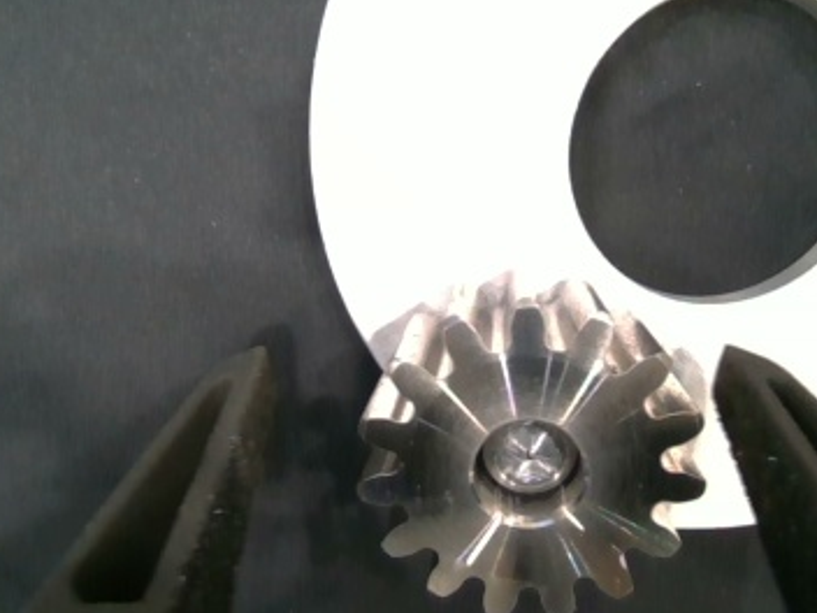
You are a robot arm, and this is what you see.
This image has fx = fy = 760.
**Determine whether the larger gear at pixel (534, 412) is narrower than 0.76 inches. Reply YES or NO.**
NO

**How far off is the larger gear at pixel (534, 412) from whoever took this picture?**
4.1 inches from the camera.

